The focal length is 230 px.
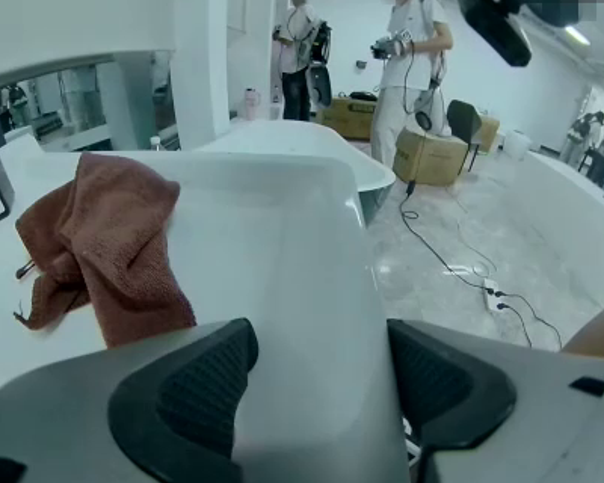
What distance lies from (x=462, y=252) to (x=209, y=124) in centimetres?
161.9

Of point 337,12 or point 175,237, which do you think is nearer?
point 175,237

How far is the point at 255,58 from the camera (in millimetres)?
1435

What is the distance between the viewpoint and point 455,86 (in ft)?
9.488

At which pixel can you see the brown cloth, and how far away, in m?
(109,248), 0.088 m

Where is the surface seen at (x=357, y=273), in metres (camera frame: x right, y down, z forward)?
(0.026, 0.016, 0.106)

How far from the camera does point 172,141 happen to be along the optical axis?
112.6 cm

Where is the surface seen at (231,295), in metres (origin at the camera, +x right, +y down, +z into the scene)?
(-0.039, 0.030, 0.126)

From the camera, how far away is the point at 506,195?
1.887 metres

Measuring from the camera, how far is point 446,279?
110.7 cm

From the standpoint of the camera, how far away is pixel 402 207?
5.304ft

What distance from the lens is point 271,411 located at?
0.087m

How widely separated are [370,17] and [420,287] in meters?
3.974

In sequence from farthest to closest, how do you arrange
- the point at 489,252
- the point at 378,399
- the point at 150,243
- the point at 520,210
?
the point at 520,210 > the point at 489,252 > the point at 150,243 > the point at 378,399

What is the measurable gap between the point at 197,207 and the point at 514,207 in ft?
8.765

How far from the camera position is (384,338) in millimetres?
90

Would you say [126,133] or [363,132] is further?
[363,132]

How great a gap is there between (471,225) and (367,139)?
183.2 cm
